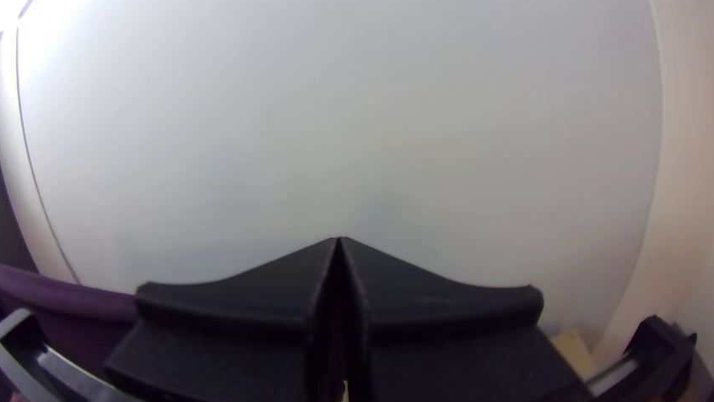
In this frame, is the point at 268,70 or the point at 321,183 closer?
the point at 268,70

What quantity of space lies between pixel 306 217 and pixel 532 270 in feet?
1.571

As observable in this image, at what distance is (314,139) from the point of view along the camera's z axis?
43.6cm

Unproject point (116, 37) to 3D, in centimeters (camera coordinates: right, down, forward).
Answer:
(-48.6, -31.4, 35.9)

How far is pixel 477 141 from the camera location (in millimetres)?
427

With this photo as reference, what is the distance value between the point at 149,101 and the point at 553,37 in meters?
0.733

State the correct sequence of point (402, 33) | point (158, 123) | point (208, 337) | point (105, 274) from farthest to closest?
point (105, 274) → point (158, 123) → point (402, 33) → point (208, 337)

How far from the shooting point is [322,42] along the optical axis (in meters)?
0.379

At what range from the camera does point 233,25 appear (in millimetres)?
366

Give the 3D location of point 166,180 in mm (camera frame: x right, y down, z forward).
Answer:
(-361, -31, 466)

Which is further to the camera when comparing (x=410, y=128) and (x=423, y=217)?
(x=423, y=217)

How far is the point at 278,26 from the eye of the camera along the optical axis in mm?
369

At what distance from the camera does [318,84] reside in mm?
403

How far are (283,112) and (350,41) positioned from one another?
15.0cm

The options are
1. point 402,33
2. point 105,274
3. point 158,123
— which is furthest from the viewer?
point 105,274

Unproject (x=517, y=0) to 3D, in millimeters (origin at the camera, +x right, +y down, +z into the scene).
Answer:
(272, -315, 334)

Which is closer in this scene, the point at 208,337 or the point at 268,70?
the point at 208,337

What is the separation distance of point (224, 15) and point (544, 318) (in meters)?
0.958

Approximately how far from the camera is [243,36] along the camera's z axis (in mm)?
374

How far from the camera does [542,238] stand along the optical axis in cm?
49.7

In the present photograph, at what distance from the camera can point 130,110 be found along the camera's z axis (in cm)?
41.5

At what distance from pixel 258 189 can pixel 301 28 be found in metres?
0.271

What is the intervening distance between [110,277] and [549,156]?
1.085 metres
